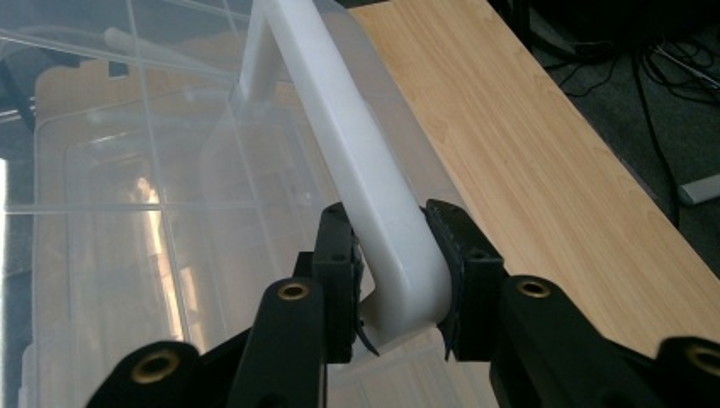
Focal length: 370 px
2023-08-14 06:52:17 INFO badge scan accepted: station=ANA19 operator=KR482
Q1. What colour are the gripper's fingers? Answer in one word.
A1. Black

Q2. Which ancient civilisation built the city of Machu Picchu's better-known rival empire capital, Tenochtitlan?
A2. Tenochtitlan was built by the Aztecs, also known as the Mexica.

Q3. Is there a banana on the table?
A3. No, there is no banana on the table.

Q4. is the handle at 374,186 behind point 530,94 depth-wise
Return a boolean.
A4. false

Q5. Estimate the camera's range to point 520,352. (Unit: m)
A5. approximately 0.061 m

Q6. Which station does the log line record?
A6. Station ANA19

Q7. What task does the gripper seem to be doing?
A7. It seems to be grasping the white handle of a clear plastic container, perhaps to lift or move it.

